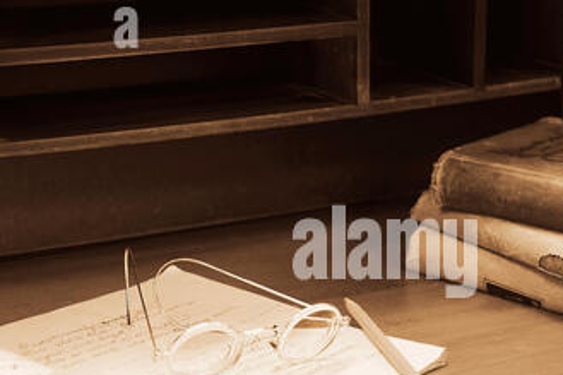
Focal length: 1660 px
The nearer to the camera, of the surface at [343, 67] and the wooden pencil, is the wooden pencil.
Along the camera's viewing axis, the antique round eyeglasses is 111.1 cm out.
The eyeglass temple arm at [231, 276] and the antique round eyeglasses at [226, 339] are 14.1 cm apart.
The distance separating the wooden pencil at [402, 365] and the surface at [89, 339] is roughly 21.7 cm.
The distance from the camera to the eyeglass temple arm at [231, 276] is 124.5 cm.
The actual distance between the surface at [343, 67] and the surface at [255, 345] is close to 28.6 cm.
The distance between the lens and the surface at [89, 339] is 112.1 cm.
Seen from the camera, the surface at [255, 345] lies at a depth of 111.5 cm.
